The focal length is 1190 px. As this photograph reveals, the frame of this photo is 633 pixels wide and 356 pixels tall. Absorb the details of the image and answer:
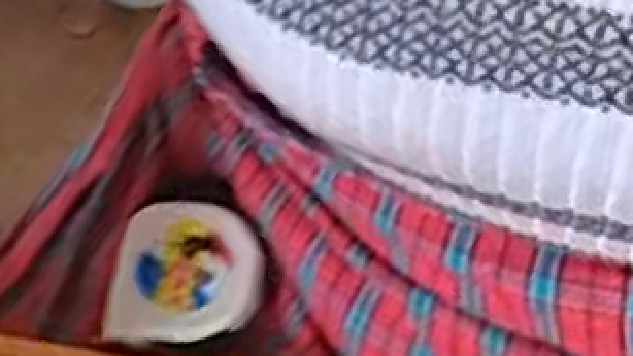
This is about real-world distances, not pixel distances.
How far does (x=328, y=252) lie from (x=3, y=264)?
0.141 metres

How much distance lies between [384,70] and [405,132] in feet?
0.062

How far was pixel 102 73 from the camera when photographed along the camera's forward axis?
1.007 m

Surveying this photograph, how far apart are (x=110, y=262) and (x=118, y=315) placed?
0.030m

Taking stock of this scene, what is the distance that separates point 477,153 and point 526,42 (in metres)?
0.034

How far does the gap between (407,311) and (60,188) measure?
17.2 centimetres

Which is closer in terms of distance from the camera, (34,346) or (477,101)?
(477,101)

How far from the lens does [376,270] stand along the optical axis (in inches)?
15.10

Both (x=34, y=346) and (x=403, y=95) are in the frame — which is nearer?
(x=403, y=95)

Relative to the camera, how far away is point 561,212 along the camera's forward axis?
0.906 feet

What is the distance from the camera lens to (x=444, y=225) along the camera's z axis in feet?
1.163

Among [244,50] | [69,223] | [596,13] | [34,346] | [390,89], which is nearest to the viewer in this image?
[596,13]

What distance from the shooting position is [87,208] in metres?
0.450

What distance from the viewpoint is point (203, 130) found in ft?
1.449

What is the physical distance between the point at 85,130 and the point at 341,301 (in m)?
0.651

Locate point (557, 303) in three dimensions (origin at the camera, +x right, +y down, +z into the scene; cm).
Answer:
(6.9, 3.6, 34.1)

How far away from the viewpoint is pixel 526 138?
0.818ft

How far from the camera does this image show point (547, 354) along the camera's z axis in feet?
1.185

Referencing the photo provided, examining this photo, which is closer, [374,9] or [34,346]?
[374,9]

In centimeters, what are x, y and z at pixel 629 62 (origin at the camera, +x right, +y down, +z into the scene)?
(5.9, -2.2, 22.9)

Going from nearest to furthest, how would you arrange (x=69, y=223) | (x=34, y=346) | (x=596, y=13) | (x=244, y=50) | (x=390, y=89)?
(x=596, y=13)
(x=390, y=89)
(x=244, y=50)
(x=34, y=346)
(x=69, y=223)

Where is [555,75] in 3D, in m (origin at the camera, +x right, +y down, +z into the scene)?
(0.047, -0.020, 0.235)

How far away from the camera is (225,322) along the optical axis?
0.399 m
